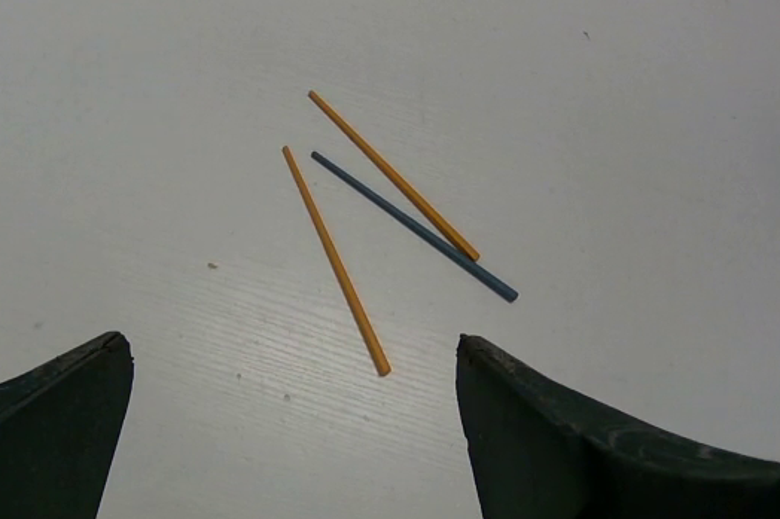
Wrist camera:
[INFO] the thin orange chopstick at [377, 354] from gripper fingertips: 25.4 centimeters.
